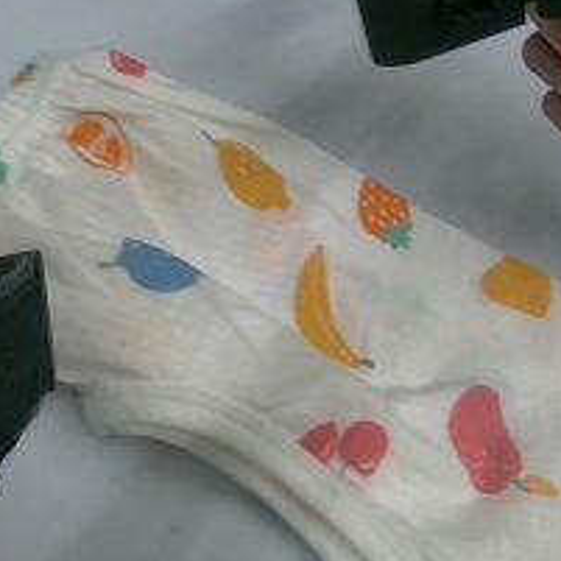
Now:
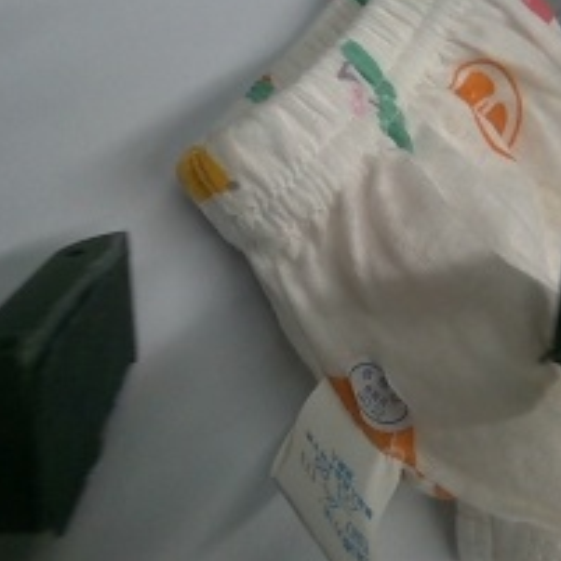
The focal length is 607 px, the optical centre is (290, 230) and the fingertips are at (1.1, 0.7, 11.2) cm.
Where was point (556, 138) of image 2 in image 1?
[152, 145]
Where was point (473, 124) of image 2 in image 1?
[74, 155]
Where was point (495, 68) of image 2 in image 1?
[98, 115]
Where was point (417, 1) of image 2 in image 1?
[29, 90]
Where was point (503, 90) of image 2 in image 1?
[110, 127]
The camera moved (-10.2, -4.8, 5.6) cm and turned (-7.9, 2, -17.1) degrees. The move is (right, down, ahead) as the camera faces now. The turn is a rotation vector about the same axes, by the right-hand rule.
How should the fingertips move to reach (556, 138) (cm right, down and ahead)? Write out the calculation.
Match in image 1: (152, 145)
Lens distortion: small
Without the rotation = (152, 145) rotated by (7.9, -2, 17.1) degrees = (170, 15)
Parallax in x = 170 − 556 = -386 px
Pixels from centre = 170 − 290 = -120 px
Depth = (focal length × move right − pixels from centre × move ahead) / parallax = (607 × (-10.2) − (-120) × 5.6) / (-386) = (-6191.4 − (-672)) / (-386) = -5519.4 / (-386) = 14.3 cm
Right of the camera = (x − centre x) × depth / focal length = (556 − 290) × 14.3 / 607 = 6.3 cm
Down from the camera = (y − centre y) × depth / focal length = (138 − 230) × 14.3 / 607 = -2.2 cm
From the fingertips = (right, down, depth) − fingertips = (6.3, -2.2, 14.3) − (1.1, 0.7, 11.2) = (5.2, -2.9, 3.1) cm
Between the fingers? no
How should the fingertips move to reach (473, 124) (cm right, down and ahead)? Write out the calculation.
Match in image 1: (74, 155)
Lens distortion: small
Without the rotation = (74, 155) rotated by (7.9, -2, 17.1) degrees = (88, 0)
Parallax in x = 88 − 473 = -385 px
Pixels from centre = 88 − 290 = -202 px
Depth = (focal length × move right − pixels from centre × move ahead) / parallax = (607 × (-10.2) − (-202) × 5.6) / (-385) = (-6191.4 − (-1131.2)) / (-385) = -5060.2 / (-385) = 13.1 cm
Right of the camera = (x − centre x) × depth / focal length = (473 − 290) × 13.1 / 607 = 3.9 cm
Down from the camera = (y − centre y) × depth / focal length = (124 − 230) × 13.1 / 607 = -2.3 cm
From the fingertips = (right, down, depth) − fingertips = (3.9, -2.3, 13.1) − (1.1, 0.7, 11.2) = (2.8, -3.0, 1.9) cm
Between the fingers? no
